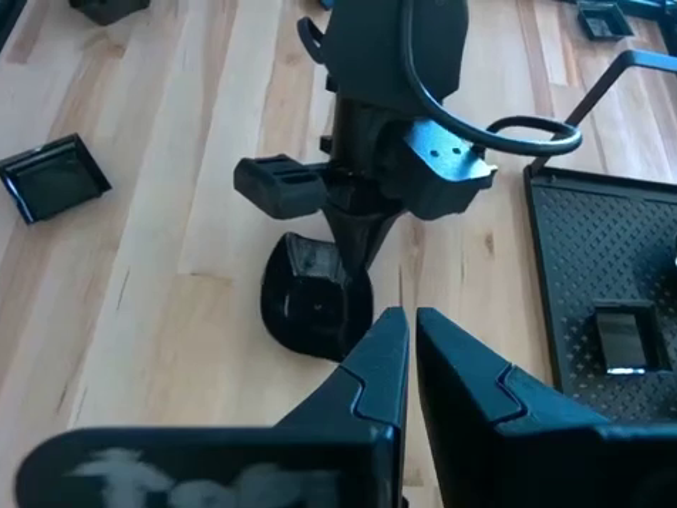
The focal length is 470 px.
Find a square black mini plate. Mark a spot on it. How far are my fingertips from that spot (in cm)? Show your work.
Where the fingertips would meet: at (422, 333), depth ≈ 10.9 cm
Square black mini plate: at (53, 177), depth ≈ 35.1 cm
Ahead = object depth - fingertip depth = 35.1 - 10.9 = 24.2 cm
Right of the fingertips ≈ -25.9 cm
Down from the fingertips ≈ -7.7 cm
Total distance = √(ahead² + right² + down²) = √(24.2² + (-25.9)² + (-7.7)²) = 36.3 cm
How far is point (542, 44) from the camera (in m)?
0.55
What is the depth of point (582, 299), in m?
0.41
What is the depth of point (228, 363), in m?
0.33
